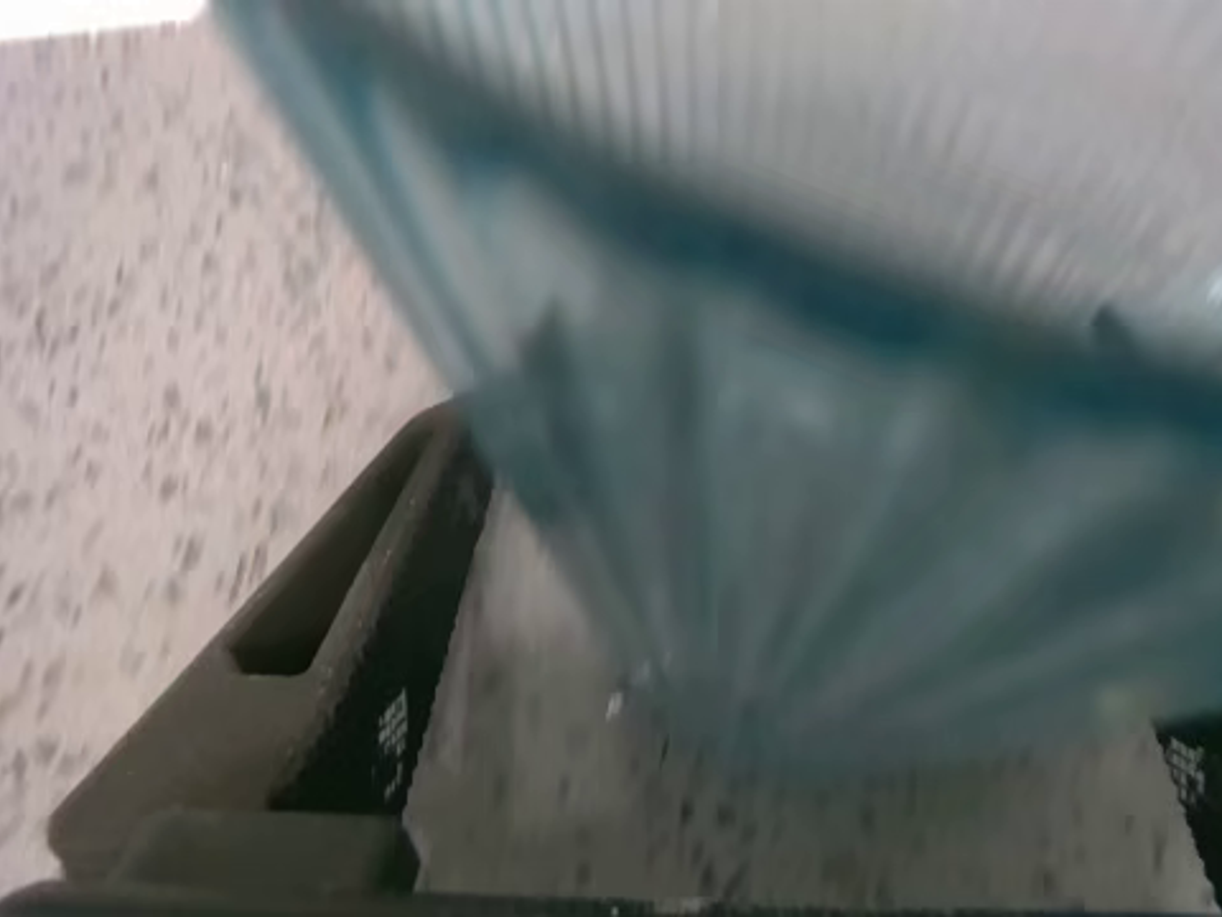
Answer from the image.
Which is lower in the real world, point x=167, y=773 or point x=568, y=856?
point x=568, y=856
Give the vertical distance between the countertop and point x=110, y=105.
0.0 centimetres
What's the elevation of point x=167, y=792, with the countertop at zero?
4.5 centimetres
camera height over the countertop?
11.8 centimetres
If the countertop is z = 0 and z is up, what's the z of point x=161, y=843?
4.9 centimetres
